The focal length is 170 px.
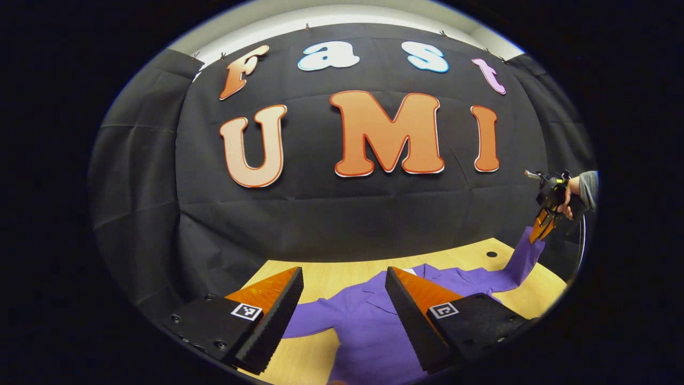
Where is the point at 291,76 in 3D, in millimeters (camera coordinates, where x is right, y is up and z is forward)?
(-191, 525, 485)

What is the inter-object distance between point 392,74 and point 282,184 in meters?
0.634

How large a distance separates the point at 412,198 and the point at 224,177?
76.7cm

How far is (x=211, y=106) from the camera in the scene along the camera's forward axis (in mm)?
518

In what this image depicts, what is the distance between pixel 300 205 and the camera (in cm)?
62.1

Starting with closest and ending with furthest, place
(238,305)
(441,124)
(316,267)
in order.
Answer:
1. (238,305)
2. (441,124)
3. (316,267)

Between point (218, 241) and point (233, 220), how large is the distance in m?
0.209

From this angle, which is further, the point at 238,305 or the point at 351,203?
the point at 351,203

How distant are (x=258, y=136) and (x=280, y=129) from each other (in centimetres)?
9.8

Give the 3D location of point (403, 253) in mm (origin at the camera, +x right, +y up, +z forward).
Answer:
(274, -289, 681)

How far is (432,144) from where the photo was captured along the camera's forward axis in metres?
0.512

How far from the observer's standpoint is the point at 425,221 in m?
0.616

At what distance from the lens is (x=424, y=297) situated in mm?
84

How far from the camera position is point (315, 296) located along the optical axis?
48.3 cm

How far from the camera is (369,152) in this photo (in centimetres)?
54.1

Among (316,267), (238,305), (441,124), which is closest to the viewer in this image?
(238,305)

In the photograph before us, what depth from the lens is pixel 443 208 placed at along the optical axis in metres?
0.587

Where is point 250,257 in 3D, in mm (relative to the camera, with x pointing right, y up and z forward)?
(-456, -352, 727)

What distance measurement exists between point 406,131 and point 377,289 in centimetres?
61.7

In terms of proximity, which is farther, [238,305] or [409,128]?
[409,128]

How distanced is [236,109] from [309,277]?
838 millimetres

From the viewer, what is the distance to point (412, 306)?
76mm
